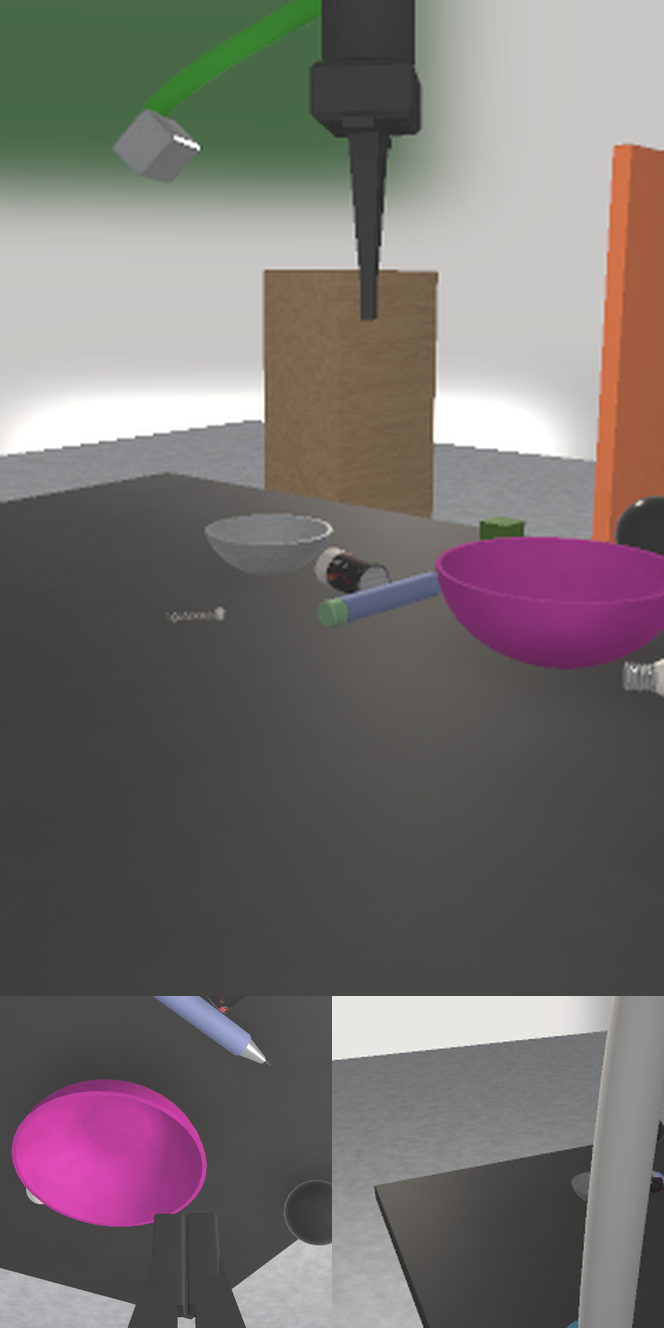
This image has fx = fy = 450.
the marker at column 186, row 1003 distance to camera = 27cm
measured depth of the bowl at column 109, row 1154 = 38cm
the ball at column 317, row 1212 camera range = 36cm
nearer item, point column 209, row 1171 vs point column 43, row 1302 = point column 209, row 1171
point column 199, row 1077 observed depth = 32cm
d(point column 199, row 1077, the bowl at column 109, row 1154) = 10cm
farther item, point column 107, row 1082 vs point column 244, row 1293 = point column 244, row 1293
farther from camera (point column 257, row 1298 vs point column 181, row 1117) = point column 257, row 1298
